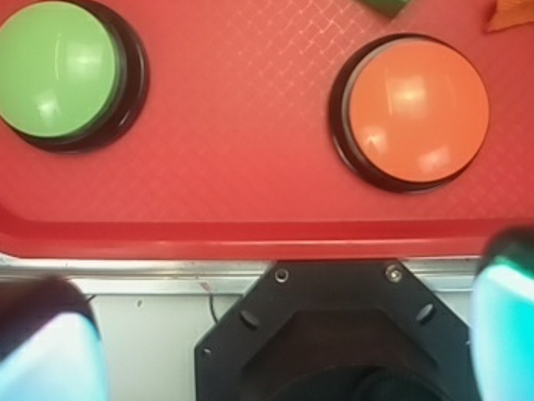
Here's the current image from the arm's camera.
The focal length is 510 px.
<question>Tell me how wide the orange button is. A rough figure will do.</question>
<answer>71 mm.</answer>
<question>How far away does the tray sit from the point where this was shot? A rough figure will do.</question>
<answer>281 mm.</answer>
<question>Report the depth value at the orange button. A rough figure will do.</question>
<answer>250 mm.</answer>
